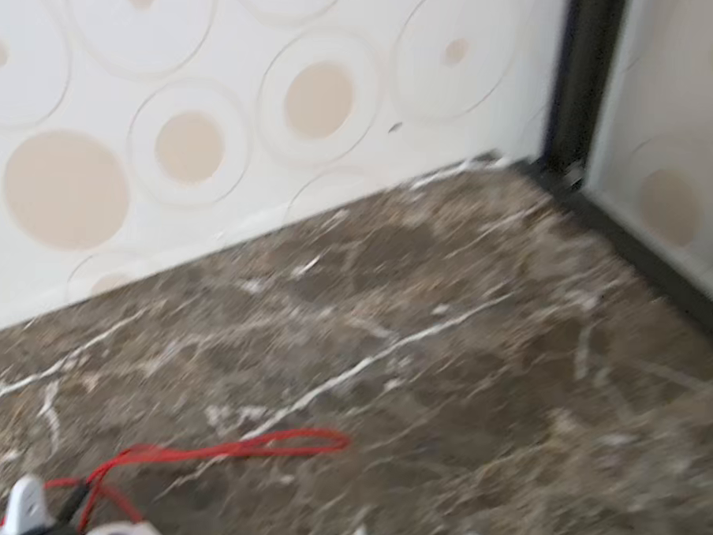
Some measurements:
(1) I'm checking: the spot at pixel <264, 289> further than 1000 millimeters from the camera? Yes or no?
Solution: no
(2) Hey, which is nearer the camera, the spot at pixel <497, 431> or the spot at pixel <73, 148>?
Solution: spot at pixel <497, 431>
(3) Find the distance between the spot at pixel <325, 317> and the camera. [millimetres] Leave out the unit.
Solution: 418
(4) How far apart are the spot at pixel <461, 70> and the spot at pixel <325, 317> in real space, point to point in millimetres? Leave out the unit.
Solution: 224
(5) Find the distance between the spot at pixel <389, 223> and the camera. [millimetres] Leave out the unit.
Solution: 491
